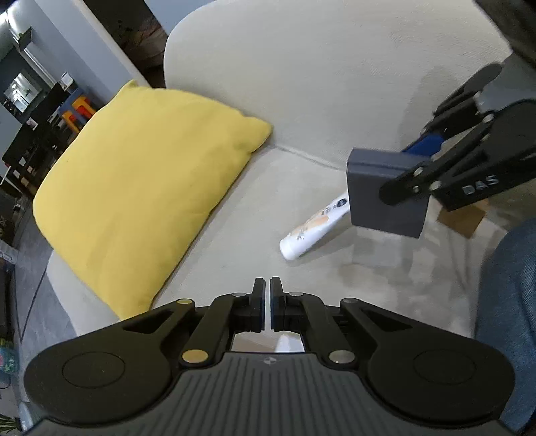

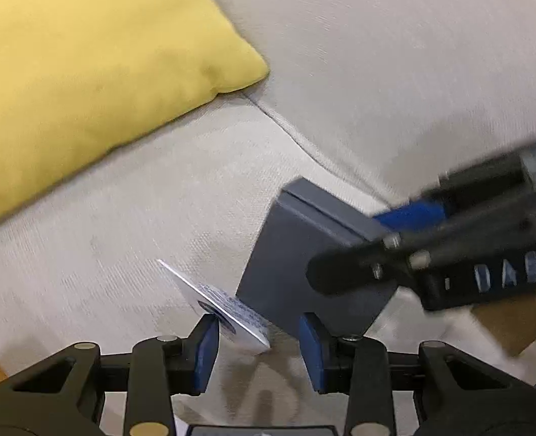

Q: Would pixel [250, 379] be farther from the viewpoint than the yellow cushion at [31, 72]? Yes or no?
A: No.
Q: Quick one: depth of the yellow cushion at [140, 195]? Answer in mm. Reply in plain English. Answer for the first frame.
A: Relative to the camera, the yellow cushion at [140, 195] sits at a depth of 362 mm.
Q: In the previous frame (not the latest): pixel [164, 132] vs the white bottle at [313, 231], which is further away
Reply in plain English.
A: Checking pixel [164, 132] against the white bottle at [313, 231], the farther from the camera turns out to be pixel [164, 132].
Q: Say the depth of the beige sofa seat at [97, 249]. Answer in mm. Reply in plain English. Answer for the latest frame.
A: From the look of it, the beige sofa seat at [97, 249] is 282 mm from the camera.
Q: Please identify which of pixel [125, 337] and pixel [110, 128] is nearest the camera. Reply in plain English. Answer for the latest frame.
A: Looking at pixel [125, 337] and pixel [110, 128], what sits nearer the lens is pixel [125, 337].
